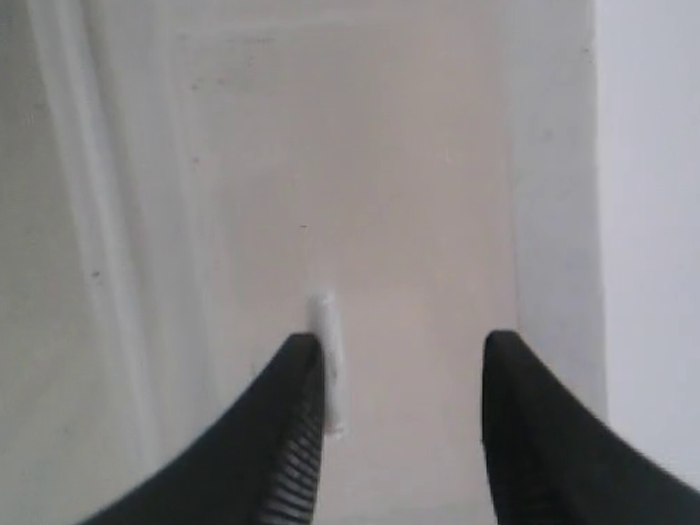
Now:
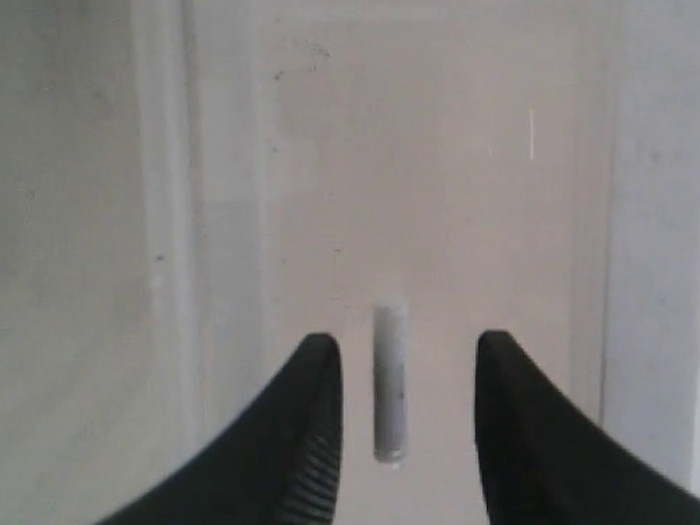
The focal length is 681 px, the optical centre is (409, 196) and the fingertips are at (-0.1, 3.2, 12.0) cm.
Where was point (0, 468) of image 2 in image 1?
out of view
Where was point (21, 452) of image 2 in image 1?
[5, 458]
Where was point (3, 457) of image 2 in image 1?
out of view
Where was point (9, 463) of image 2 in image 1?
out of view
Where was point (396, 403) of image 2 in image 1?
[333, 382]
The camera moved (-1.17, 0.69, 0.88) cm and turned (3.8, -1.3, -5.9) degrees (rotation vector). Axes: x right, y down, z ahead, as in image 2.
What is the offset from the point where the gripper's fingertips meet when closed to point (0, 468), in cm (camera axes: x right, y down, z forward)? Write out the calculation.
Same point in image 1: out of view, so can't triangulate
Depth by eye ≈ 15.7 cm
Right of the camera = (x - centre x) × depth / focal length = (0 - 409) × 15.7 / 681 = -9.4 cm
Down from the camera = (y - centre y) × depth / focal length = (468 - 196) × 15.7 / 681 = 6.3 cm
Offset = (right, down, depth) - fingertips = (-9.4, 6.3, 15.7) - (-0.1, 3.2, 12.0) = (-9.3, 3.1, 3.7) cm
Between the fingers? no
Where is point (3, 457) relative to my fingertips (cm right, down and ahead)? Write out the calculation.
Same point in image 1: out of view, so can't triangulate
Depth by eye ≈ 15.7 cm
Right of the camera = (x - centre x) × depth / focal length = (3 - 409) × 15.7 / 681 = -9.4 cm
Down from the camera = (y - centre y) × depth / focal length = (457 - 196) × 15.7 / 681 = 6.0 cm
Offset = (right, down, depth) - fingertips = (-9.4, 6.0, 15.7) - (-0.1, 3.2, 12.0) = (-9.3, 2.8, 3.7) cm
Between the fingers? no
